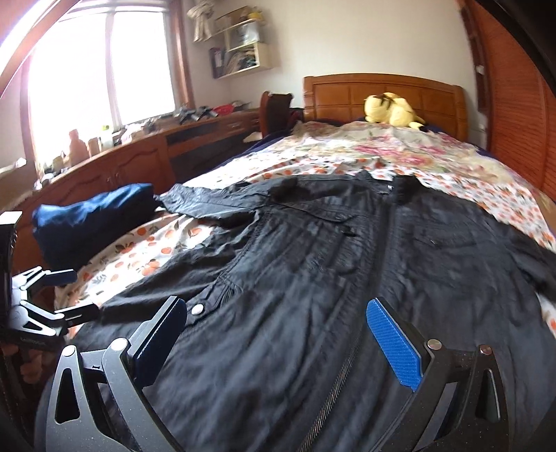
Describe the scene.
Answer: A dark jacket is spread out on a bed with a floral cover, in front of a wooden headboard. A yellow object lies near the headboard, and a wooden counter holding various items runs along the left side by a bright window. Black gripper parts with blue accents reach in from the bottom of the view.
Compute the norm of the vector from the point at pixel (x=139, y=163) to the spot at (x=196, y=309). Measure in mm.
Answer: 1069 mm.
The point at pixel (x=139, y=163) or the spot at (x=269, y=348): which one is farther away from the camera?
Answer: The point at pixel (x=139, y=163).
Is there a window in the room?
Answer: Yes, there is a bright window on the left.
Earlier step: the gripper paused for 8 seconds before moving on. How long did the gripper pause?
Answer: The gripper paused for 8 seconds.
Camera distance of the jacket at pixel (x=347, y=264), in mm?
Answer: 230 mm.
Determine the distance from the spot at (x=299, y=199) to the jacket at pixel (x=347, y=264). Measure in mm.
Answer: 178 mm.
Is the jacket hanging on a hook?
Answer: No, the jacket is lying spread out on the bed.
